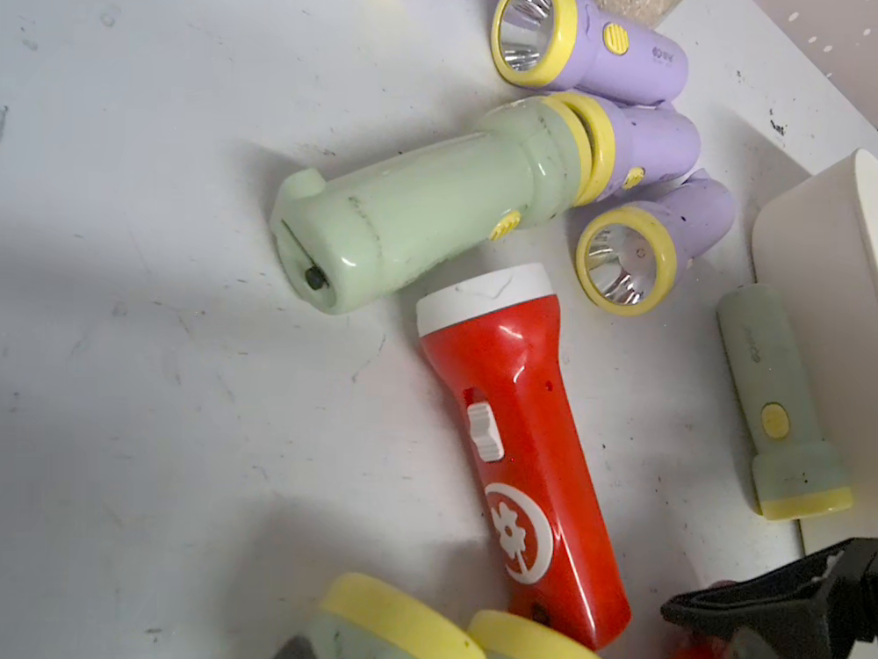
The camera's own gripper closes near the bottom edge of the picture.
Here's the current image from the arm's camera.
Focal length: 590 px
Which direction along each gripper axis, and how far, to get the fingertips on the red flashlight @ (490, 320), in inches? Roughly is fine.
left: 0 inches / up: 0 inches / forward: 4 inches
